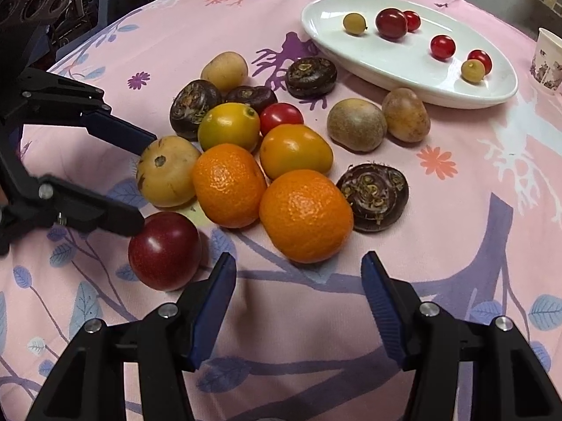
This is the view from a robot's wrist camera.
Let's figure out how wide the large orange at (306, 216) is. A rough figure will do.
4 centimeters
please estimate depth for the white plate
A rough figure will do.
24 centimeters
Distance, the large orange at (306, 216) to the white plate at (389, 64)? A rough figure will do.
21 centimeters
